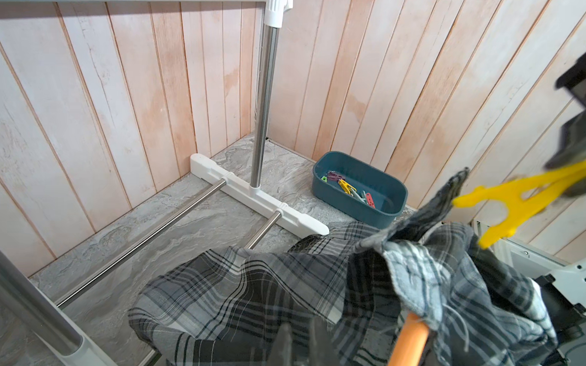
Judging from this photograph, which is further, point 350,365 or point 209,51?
point 209,51

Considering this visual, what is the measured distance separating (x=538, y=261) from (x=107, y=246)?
3.256 ft

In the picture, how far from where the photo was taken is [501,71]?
20.62 inches

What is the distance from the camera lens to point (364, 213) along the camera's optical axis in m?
0.596

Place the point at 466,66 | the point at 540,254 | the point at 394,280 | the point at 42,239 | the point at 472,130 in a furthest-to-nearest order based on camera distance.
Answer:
1. the point at 540,254
2. the point at 472,130
3. the point at 466,66
4. the point at 42,239
5. the point at 394,280

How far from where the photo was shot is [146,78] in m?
0.469

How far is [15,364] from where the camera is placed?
335mm

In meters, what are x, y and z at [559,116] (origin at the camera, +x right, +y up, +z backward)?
(0.564, 0.132, -0.516)

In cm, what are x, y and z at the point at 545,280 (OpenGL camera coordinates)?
(41.2, -14.8, -39.4)

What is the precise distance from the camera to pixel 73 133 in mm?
401

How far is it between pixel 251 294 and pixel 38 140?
36.8 cm

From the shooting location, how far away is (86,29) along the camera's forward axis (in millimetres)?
368

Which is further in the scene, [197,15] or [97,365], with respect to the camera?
[197,15]

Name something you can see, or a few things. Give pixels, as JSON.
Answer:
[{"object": "orange plastic hanger", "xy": [401, 350]}, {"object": "small yellow plastic clothespin", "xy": [524, 194]}]

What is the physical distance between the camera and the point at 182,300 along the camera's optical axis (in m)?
0.268

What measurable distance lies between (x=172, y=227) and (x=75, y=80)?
0.275 metres

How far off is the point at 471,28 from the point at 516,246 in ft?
1.752

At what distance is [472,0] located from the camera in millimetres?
494
